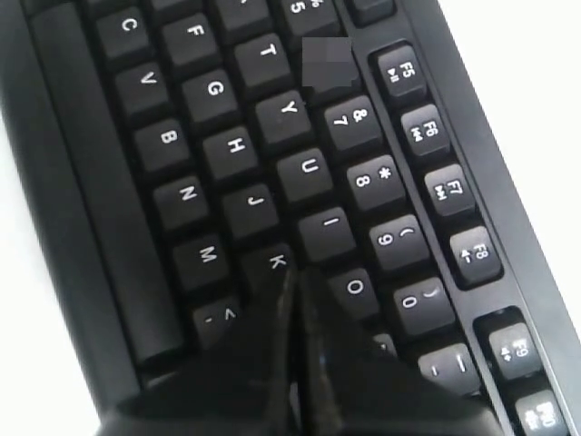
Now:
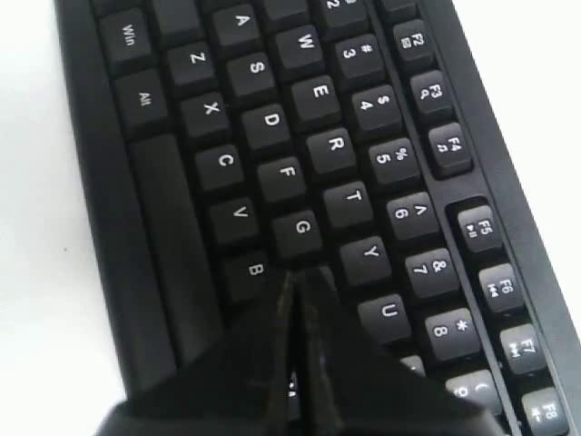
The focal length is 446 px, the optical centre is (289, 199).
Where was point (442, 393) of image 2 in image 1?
on the gripper
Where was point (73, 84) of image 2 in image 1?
out of view
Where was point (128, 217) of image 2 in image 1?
[34, 96]
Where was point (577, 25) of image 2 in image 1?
out of view
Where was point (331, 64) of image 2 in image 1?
out of view
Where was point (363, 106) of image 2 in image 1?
out of view
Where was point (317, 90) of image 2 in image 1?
out of view
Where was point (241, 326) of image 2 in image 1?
on the gripper
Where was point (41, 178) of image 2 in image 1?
out of view
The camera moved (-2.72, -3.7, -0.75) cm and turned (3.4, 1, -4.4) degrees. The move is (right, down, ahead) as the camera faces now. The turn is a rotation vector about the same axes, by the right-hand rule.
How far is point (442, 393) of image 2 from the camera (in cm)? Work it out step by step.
Same point in image 1: it moves with the camera, so can't triangulate
Depth ≈ 6.1 cm
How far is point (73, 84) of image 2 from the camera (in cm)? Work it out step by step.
Same point in image 1: out of view, so can't triangulate
Depth ≈ 16.3 cm
